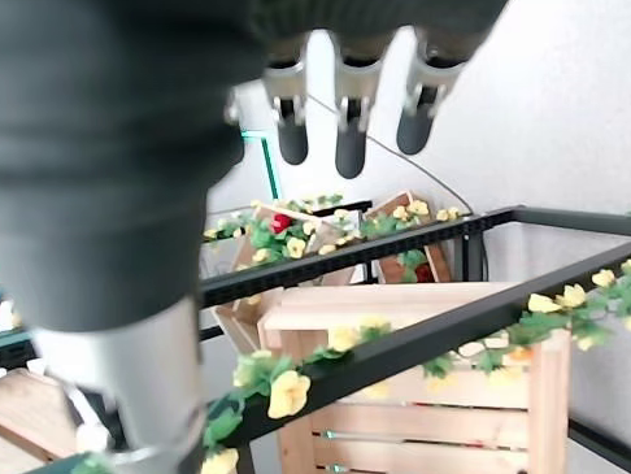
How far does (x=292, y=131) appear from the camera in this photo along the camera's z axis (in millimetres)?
188

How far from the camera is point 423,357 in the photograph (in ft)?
1.381

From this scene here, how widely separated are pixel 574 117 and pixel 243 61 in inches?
39.93

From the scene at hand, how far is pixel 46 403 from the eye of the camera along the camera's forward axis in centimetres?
42.6

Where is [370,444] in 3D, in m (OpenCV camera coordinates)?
(0.106, 0.404, 0.782)

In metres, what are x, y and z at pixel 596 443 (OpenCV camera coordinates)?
(0.656, 0.485, 0.977)

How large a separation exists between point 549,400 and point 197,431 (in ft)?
2.064

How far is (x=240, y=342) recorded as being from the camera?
3.520 feet

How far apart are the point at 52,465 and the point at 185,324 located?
0.947ft

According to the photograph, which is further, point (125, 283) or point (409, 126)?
point (409, 126)

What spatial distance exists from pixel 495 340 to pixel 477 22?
1.460 feet

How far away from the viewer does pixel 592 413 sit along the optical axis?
3.261ft

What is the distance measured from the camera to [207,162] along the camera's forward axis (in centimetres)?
6.2

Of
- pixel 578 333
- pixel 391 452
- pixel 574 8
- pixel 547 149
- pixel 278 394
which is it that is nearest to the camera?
pixel 278 394

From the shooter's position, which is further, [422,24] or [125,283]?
[422,24]

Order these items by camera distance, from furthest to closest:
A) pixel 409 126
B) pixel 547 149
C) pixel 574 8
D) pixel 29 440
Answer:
pixel 547 149 > pixel 574 8 > pixel 29 440 > pixel 409 126

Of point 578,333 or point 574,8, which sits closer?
point 578,333

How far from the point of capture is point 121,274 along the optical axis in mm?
60

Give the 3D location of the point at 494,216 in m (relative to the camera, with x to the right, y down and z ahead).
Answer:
(0.424, -0.048, 1.015)

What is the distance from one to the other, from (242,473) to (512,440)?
1.895 ft

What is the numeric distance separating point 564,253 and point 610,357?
245mm

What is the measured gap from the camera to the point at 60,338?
0.204ft

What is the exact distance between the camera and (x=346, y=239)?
101.2 cm
